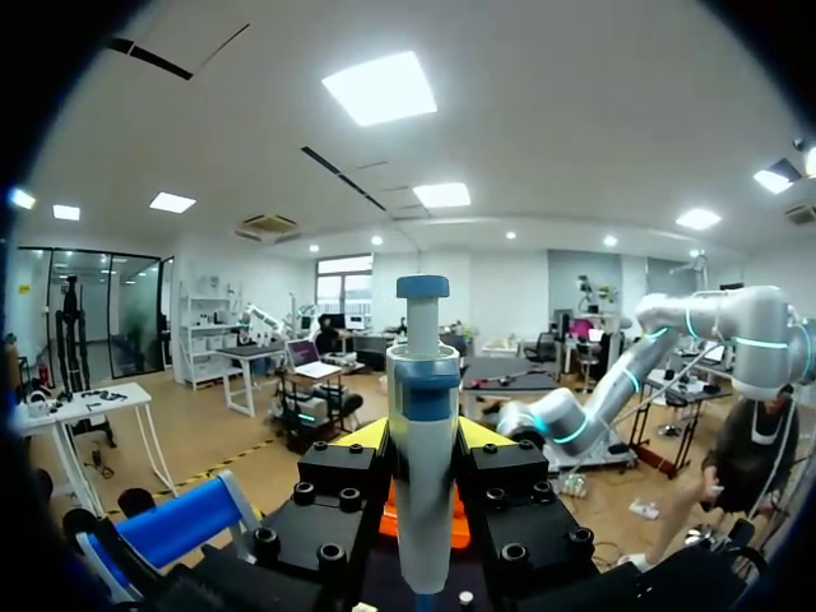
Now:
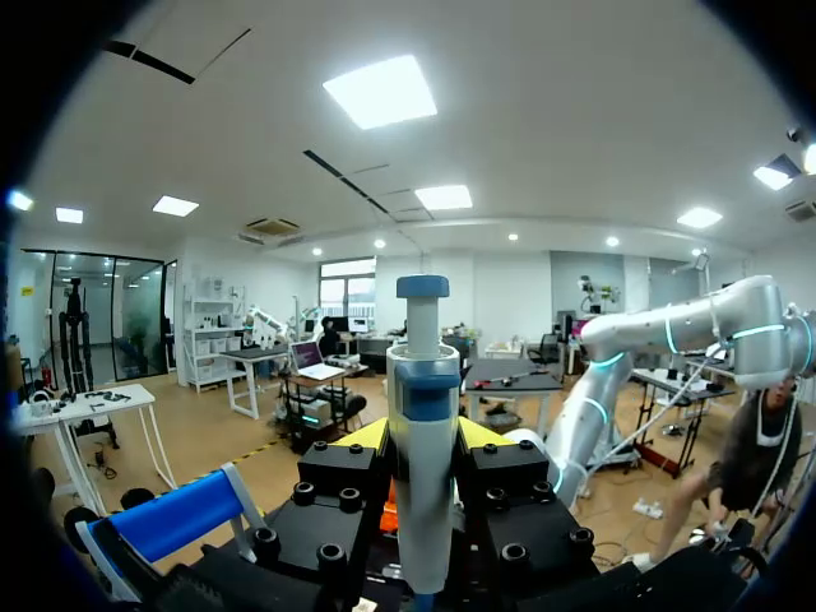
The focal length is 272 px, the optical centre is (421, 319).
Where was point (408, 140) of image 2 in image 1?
[407, 138]
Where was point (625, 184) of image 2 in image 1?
[624, 184]
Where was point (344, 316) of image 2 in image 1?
[341, 313]
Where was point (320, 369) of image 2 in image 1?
[317, 367]
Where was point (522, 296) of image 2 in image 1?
[519, 294]
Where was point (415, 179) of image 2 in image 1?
[413, 176]
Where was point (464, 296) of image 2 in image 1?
[461, 294]
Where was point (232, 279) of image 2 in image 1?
[229, 276]
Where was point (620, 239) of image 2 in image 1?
[618, 238]
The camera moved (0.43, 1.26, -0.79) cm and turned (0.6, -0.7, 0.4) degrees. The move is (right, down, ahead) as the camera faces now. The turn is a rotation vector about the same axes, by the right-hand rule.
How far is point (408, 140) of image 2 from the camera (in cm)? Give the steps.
In image 1: (407, 138)
Lens distortion: too large to triangulate
Depth by eye: about 188.2 cm
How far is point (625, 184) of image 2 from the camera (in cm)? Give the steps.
In image 1: (624, 184)
Lens distortion: too large to triangulate
Depth by eye: about 202.3 cm
